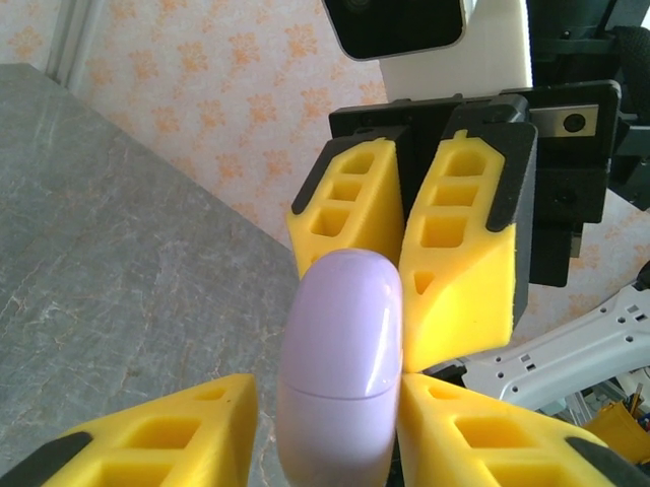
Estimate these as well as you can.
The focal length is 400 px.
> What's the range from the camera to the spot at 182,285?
About 50.2 centimetres.
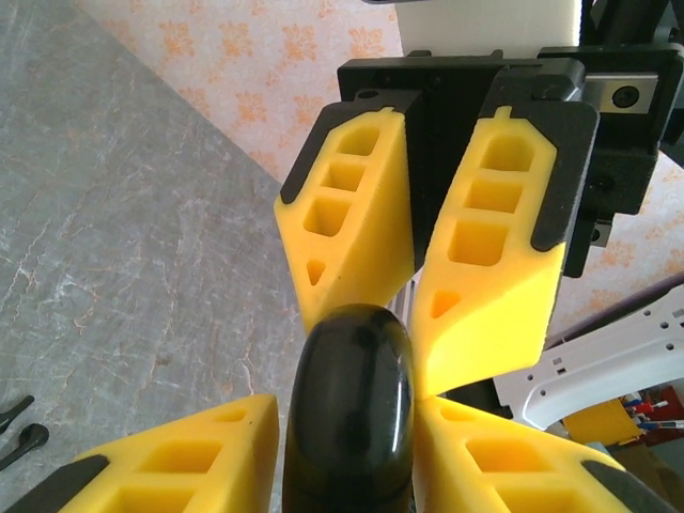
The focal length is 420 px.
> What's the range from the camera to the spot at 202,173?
About 54.0 centimetres.
